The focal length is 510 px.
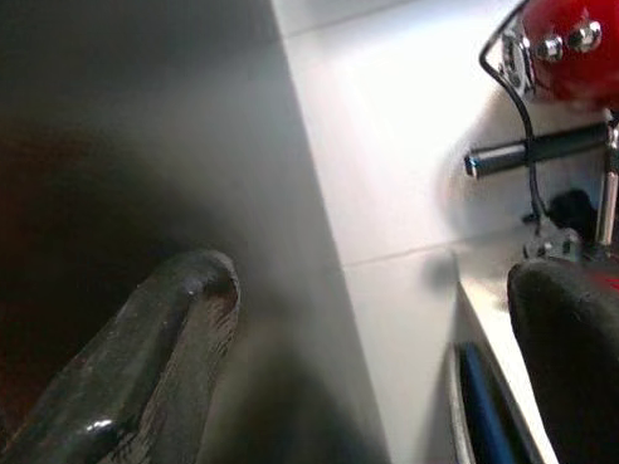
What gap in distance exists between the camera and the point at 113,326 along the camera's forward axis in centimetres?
7.1

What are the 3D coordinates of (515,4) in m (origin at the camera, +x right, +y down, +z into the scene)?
(0.230, -0.254, 0.549)

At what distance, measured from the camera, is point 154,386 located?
0.208ft

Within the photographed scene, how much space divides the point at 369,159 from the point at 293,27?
0.179 m

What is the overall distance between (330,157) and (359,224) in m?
0.089

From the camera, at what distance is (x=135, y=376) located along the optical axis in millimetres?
63

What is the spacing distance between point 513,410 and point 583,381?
30.6 centimetres

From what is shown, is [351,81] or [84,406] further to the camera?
[351,81]

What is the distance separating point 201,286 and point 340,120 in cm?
54.4

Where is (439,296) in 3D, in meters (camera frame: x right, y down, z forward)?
(0.164, 0.081, 0.631)

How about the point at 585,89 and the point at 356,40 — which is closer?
the point at 585,89

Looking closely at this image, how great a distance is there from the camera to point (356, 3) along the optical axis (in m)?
0.576

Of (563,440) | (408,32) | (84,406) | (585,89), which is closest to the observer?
(84,406)

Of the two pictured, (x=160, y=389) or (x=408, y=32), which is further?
(x=408, y=32)

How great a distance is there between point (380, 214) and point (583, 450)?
1.801 feet

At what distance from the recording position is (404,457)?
2.248 ft

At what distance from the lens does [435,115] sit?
0.587m

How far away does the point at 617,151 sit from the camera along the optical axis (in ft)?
1.217

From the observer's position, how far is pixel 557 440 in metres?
0.082

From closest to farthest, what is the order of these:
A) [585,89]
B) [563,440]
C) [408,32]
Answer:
[563,440] → [585,89] → [408,32]

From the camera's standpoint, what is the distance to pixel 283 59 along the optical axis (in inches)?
22.65

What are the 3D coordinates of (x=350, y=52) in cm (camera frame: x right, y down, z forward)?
(4.8, -21.0, 58.8)
